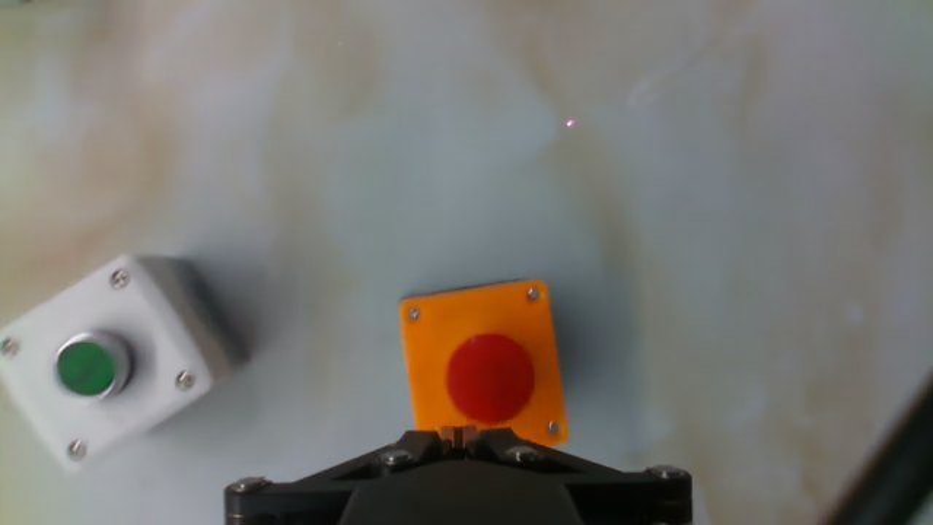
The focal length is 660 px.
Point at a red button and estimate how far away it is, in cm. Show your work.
Pixel: (490, 369)
Opposite edges: (448, 379), (534, 379)
Size in the image = 534 − 448 = 86 px
Actual size ≈ 3.8 cm
Distance from the camera = focal length × actual size / size in the image = 660 × 3.8 / 86 = 29.2 cm
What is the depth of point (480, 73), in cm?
37.8
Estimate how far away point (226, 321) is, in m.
0.357
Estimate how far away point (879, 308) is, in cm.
39.9
